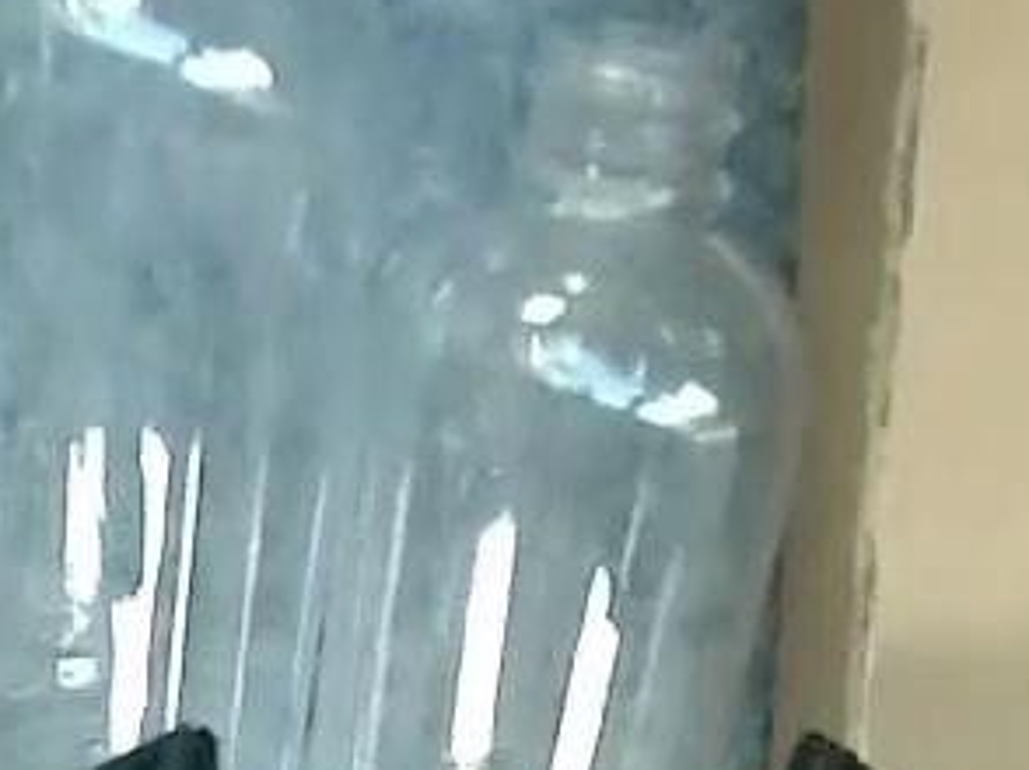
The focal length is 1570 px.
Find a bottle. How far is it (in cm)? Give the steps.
Pixel: (582, 421)
Opposite edges: (352, 561), (759, 629)
Span in the image = √((759 - 352)² + (629 - 561)²) = 413 px
Actual span ≈ 4.7 cm
Distance from the camera = focal length × actual span / span in the image = 1570 × 4.7 / 413 = 17.9 cm
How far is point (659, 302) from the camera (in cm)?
16.3
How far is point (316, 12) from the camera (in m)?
0.15
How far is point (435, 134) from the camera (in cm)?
15.7
